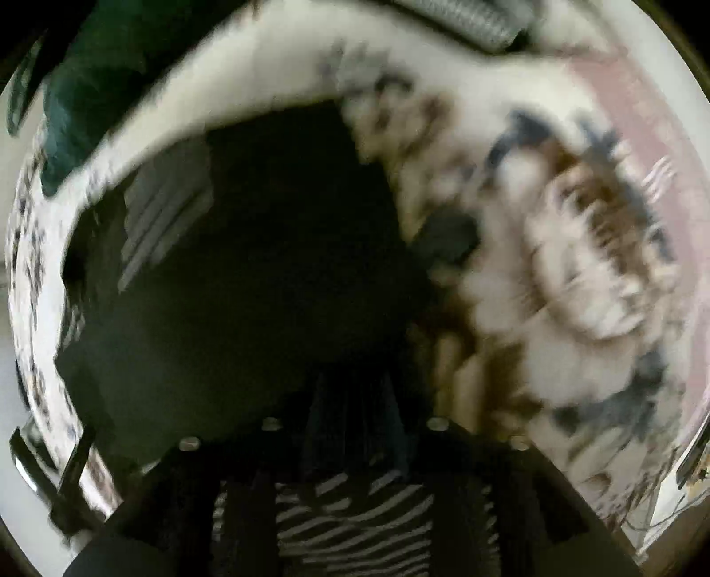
Input: Depth estimate for the garment seen at <249, 275>, please.
Output: 6.5 inches.
Input: Compared with the spot at pixel <569, 281>, is the spot at pixel <135, 160> closer to the camera? Reply YES or NO.
Output: NO.
Input: I'd like the distance from the camera to the spot at pixel <433, 165>.
Output: 6.0 inches.
